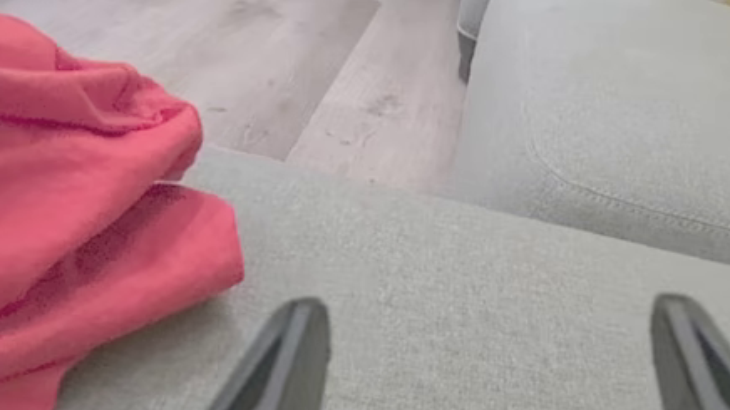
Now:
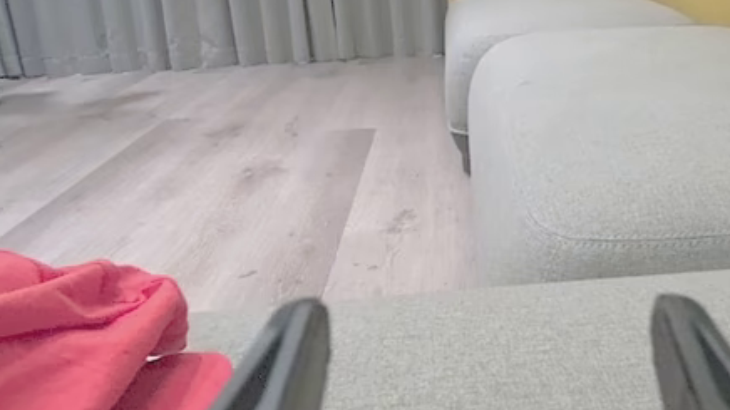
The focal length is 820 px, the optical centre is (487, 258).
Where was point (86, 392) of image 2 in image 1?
[85, 202]
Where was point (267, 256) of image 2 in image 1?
[241, 97]
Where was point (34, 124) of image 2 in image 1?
out of view
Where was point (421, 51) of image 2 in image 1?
out of view
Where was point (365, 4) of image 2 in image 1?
out of view
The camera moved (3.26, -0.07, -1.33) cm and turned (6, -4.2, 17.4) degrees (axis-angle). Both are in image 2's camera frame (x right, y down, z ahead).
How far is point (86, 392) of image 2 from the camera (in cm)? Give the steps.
In image 1: (85, 202)
Lens distortion: small
With the camera's turn undone = (85, 202) rotated by (-6, 4.2, -17.4) degrees = (169, 398)
Shift in x = 169 - 86 = 83 px
Pixels from centre = 169 - 487 = -318 px
Depth = (focal length × move right - pixels from centre × move ahead) / shift = (820 × 3.26 - (-318) × (-1.33)) / 83 = (2673.2 - 422.94) / 83 = 2250.26 / 83 = 27.1 cm
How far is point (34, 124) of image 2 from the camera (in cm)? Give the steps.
In image 1: out of view, so can't triangulate
Depth ≈ 266.2 cm
